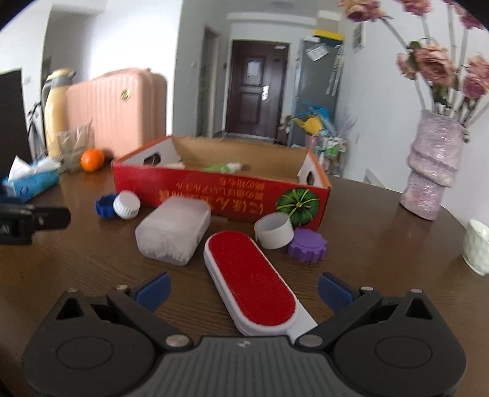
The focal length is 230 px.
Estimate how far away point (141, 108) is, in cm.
44.5
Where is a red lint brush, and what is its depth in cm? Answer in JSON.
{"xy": [252, 279], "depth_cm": 19.6}
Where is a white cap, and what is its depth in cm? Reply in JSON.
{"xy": [126, 204], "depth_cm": 29.4}
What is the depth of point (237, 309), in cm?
17.1
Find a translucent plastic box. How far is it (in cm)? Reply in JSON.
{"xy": [174, 232], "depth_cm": 22.5}
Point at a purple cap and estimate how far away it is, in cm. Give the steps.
Pixel: (307, 245)
Endpoints: (291, 240), (325, 253)
Size in the image = sqrt((325 - 291)^2 + (253 - 240)^2) = 36 px
Actual size: about 4.5 cm
Depth = focal length * actual size / size in the image = 230 * 4.5 / 36 = 28.8 cm
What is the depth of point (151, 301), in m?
0.100
